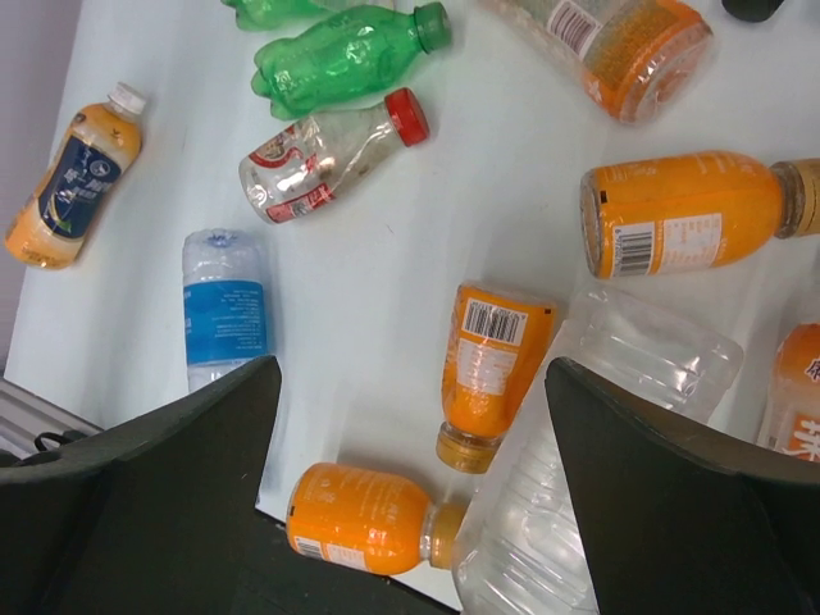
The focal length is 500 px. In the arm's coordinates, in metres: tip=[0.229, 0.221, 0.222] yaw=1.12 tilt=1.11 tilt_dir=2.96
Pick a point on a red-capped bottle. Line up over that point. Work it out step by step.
Red-capped bottle: pixel (326, 153)
Going straight down, the gripper lands at: (532, 376)
Error right in the image ≈ -0.156 m
Error up in the image ≈ 0.170 m
Image right, in the arm's axes = (cos(yaw), sin(yaw)) = (cos(1.12), sin(1.12)) = (0.436, 0.900)
Image up, in the arm's axes = (-sin(yaw), cos(yaw)) = (-0.900, 0.436)
Move = error right × image right + error up × image up = -0.156 × (0.436, 0.900) + 0.170 × (-0.900, 0.436) = (-0.221, -0.066) m
New position = tip + move = (0.229, 0.221) + (-0.221, -0.066) = (0.008, 0.155) m
Distance to move = √((-0.221)² + (-0.066)²) = 0.231 m
Lined up already (within 0.02 m)? 0.231 ≥ 0.02, so no
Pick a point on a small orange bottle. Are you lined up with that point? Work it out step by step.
Small orange bottle: pixel (502, 329)
Going straight down, the gripper lands at: (532, 376)
Error right in the image ≈ -0.018 m
Error up in the image ≈ 0.027 m
Image right, in the arm's axes = (cos(yaw), sin(yaw)) = (cos(1.12), sin(1.12)) = (0.436, 0.900)
Image up, in the arm's axes = (-sin(yaw), cos(yaw)) = (-0.900, 0.436)
Move = error right × image right + error up × image up = -0.018 × (0.436, 0.900) + 0.027 × (-0.900, 0.436) = (-0.032, -0.004) m
New position = tip + move = (0.229, 0.221) + (-0.032, -0.004) = (0.197, 0.217) m
Distance to move = √((-0.032)² + (-0.004)²) = 0.032 m
Lined up (within 0.02 m)? 0.032 ≥ 0.02, so no
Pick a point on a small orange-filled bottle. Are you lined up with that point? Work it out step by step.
Small orange-filled bottle: pixel (363, 519)
Going straight down, the gripper lands at: (532, 376)
Error right in the image ≈ -0.116 m
Error up in the image ≈ -0.089 m
Image right, in the arm's axes = (cos(yaw), sin(yaw)) = (cos(1.12), sin(1.12)) = (0.436, 0.900)
Image up, in the arm's axes = (-sin(yaw), cos(yaw)) = (-0.900, 0.436)
Move = error right × image right + error up × image up = -0.116 × (0.436, 0.900) + (-0.089) × (-0.900, 0.436) = (0.030, -0.143) m
New position = tip + move = (0.229, 0.221) + (0.030, -0.143) = (0.259, 0.078) m
Distance to move = √(0.030² + (-0.143)²) = 0.146 m
Lined up (within 0.02 m)? 0.146 ≥ 0.02, so no
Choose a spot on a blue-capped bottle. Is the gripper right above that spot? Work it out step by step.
Blue-capped bottle: pixel (223, 268)
Going straight down, the gripper lands at: (532, 376)
Error right in the image ≈ -0.249 m
Error up in the image ≈ 0.090 m
Image right, in the arm's axes = (cos(yaw), sin(yaw)) = (cos(1.12), sin(1.12)) = (0.436, 0.900)
Image up, in the arm's axes = (-sin(yaw), cos(yaw)) = (-0.900, 0.436)
Move = error right × image right + error up × image up = -0.249 × (0.436, 0.900) + 0.090 × (-0.900, 0.436) = (-0.190, -0.185) m
New position = tip + move = (0.229, 0.221) + (-0.190, -0.185) = (0.039, 0.036) m
Distance to move = √((-0.190)² + (-0.185)²) = 0.265 m
Lined up (within 0.02 m)? 0.265 ≥ 0.02, so no
